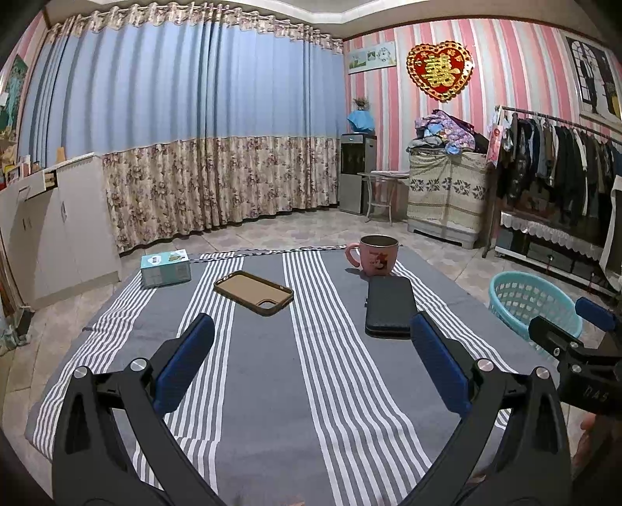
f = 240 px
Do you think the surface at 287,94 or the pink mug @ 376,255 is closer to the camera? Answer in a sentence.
The pink mug @ 376,255 is in front.

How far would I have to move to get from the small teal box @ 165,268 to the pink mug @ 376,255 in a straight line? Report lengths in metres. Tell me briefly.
0.42 m

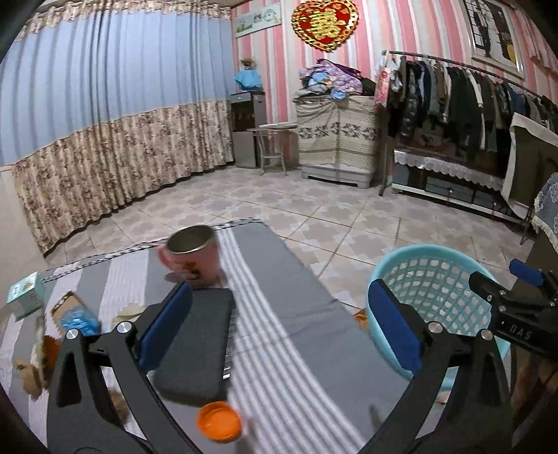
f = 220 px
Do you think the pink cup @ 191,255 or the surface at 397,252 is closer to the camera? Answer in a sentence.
The pink cup @ 191,255 is in front.

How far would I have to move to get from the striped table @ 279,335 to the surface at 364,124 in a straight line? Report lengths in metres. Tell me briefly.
1.87 m

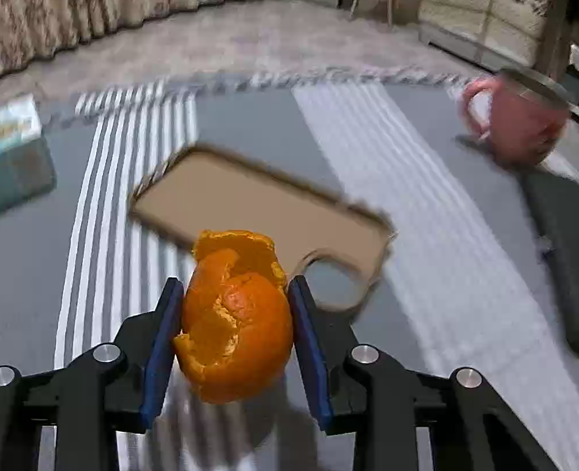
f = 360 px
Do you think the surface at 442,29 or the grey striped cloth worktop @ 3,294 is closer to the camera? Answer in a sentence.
The grey striped cloth worktop @ 3,294 is in front.

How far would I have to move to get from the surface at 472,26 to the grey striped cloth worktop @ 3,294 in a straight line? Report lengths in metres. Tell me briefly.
2.21 m

